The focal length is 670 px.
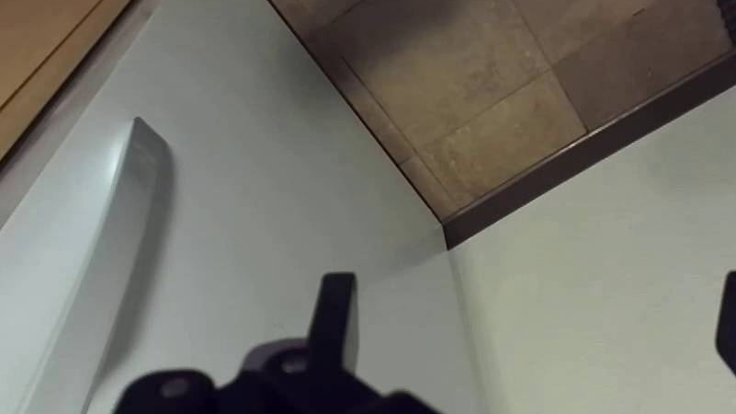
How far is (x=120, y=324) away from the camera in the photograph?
49.0cm

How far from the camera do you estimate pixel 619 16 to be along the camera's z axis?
1353mm

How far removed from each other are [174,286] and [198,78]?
337mm

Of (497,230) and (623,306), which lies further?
(497,230)

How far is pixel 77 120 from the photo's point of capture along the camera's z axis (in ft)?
1.896

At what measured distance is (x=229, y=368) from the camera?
0.568m

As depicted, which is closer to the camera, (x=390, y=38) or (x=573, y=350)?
(x=573, y=350)

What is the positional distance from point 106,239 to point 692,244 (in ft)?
3.254

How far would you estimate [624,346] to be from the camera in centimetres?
106.2

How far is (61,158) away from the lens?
53.3 cm

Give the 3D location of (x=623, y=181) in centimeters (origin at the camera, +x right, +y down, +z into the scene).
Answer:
(51.8, -5.1, 133.7)

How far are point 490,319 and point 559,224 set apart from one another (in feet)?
0.829

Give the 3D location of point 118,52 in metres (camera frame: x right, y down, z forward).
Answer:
(-0.257, -0.159, 0.726)

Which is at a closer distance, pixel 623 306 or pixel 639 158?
pixel 623 306

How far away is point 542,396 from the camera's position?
42.61 inches

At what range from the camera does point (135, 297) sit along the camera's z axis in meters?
0.518

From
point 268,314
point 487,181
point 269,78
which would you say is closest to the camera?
point 268,314

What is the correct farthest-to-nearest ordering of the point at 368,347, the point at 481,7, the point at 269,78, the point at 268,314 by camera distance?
the point at 481,7
the point at 269,78
the point at 368,347
the point at 268,314

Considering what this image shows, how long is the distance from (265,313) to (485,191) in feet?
3.229

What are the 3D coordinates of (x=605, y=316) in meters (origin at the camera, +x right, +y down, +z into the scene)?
(0.407, 0.186, 1.123)

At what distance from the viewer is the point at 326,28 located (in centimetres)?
133.9

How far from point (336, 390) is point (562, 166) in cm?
144.3

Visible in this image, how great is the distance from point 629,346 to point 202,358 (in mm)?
759
